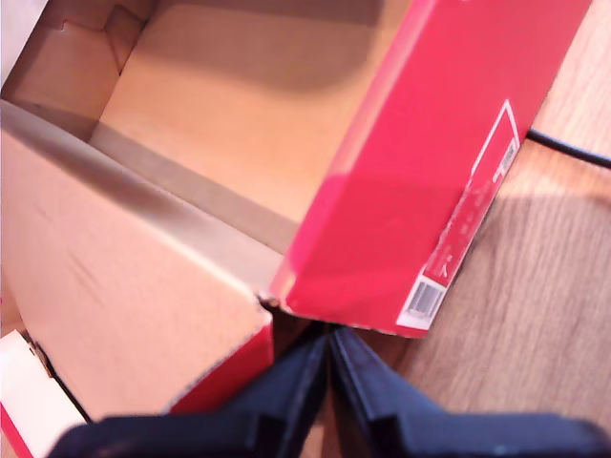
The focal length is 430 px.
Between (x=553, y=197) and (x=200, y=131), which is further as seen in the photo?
(x=200, y=131)

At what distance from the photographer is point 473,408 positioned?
0.179m

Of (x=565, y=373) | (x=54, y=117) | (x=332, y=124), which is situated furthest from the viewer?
(x=54, y=117)

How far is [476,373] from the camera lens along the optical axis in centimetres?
18.0

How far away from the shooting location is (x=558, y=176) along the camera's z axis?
0.179 m

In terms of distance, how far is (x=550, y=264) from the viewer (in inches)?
6.85

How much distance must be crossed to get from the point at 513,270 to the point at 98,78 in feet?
1.153

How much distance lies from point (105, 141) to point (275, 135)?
0.608 ft

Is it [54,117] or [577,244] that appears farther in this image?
[54,117]

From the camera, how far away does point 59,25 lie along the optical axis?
324mm

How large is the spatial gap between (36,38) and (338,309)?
0.338 metres

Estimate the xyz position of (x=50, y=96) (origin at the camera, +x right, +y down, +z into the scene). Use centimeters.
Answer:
(-20.9, -11.1, 34.0)

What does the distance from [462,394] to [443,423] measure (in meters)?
0.140

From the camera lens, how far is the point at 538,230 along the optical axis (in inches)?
7.03

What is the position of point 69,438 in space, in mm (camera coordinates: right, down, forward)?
(-32, 26, 56)

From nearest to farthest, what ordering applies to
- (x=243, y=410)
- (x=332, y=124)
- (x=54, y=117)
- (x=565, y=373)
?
1. (x=243, y=410)
2. (x=565, y=373)
3. (x=332, y=124)
4. (x=54, y=117)

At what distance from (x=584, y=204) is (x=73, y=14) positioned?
364 mm

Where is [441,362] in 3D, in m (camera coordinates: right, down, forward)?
(0.054, 0.054, 0.188)

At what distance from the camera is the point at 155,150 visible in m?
0.328

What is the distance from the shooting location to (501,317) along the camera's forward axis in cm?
17.9

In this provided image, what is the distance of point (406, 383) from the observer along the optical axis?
9.0cm

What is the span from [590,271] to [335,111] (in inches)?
5.83

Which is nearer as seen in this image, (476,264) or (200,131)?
(476,264)
